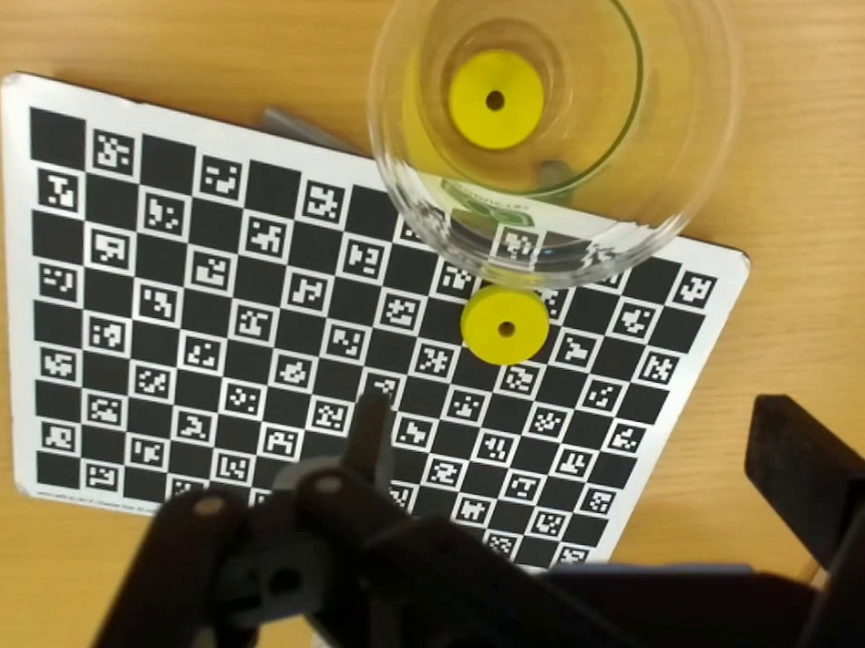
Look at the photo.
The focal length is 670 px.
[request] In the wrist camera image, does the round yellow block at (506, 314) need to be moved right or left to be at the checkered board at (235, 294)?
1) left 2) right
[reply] 1
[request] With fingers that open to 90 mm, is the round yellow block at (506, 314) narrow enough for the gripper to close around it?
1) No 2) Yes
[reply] 2
